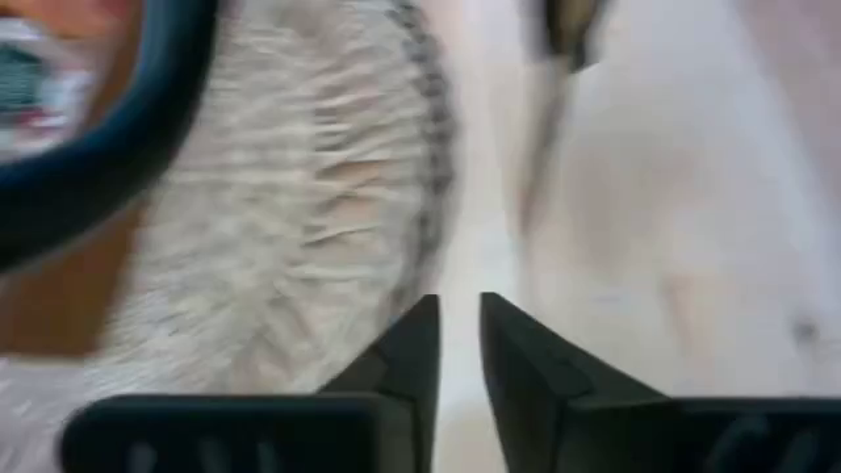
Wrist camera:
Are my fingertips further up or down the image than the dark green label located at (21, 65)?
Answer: down
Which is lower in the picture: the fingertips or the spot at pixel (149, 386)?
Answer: the spot at pixel (149, 386)
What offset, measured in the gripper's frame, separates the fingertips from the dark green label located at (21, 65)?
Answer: 21.0 centimeters to the left, 6.6 centimeters up, 13.0 centimeters forward
